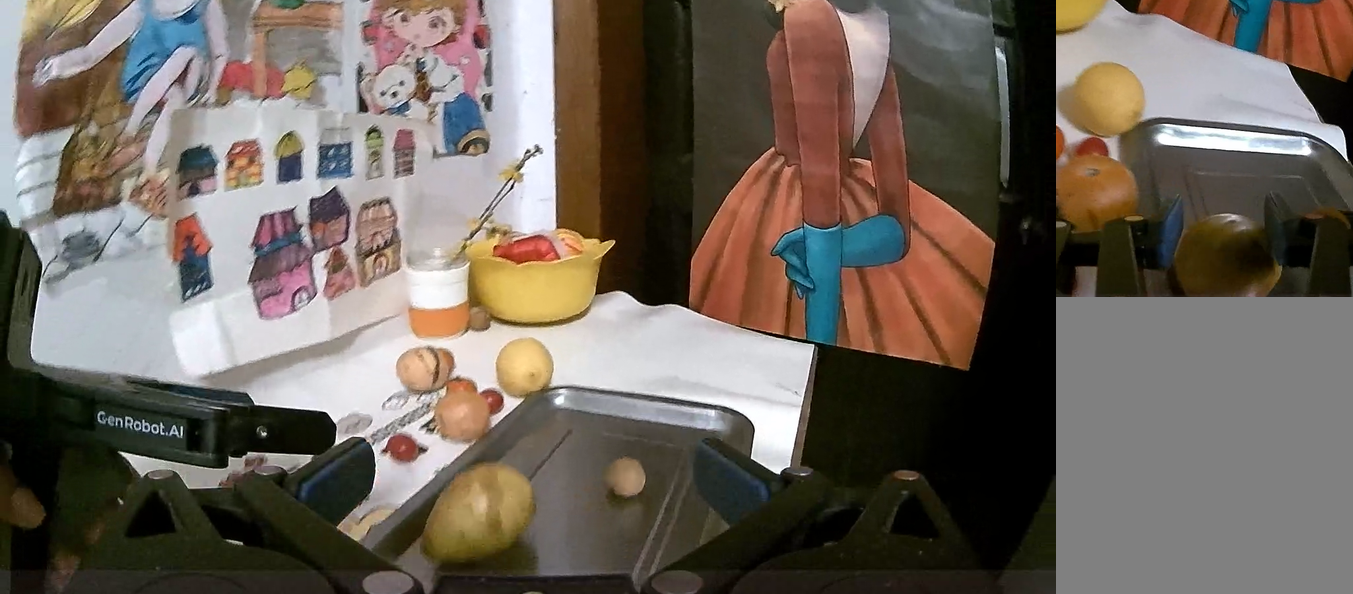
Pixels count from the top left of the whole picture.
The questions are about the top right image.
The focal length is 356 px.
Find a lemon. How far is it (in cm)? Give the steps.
Pixel: (1108, 98)
Edges: (1104, 62), (1115, 135)
Span in pixels = sqrt((1115 - 1104)**2 + (135 - 62)**2) = 74 px
Physical span ~ 5.6 cm
Depth = focal length * physical span / span in pixels = 356 * 5.6 / 74 = 26.9 cm
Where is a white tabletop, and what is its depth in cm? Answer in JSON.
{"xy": [1200, 72], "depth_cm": 44.1}
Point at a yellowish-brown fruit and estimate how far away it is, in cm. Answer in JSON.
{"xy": [1226, 258], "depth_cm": 13.1}
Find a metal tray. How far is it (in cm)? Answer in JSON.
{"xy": [1244, 164], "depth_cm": 29.9}
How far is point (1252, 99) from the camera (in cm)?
42.6
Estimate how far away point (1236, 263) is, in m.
0.130
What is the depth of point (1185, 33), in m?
0.550
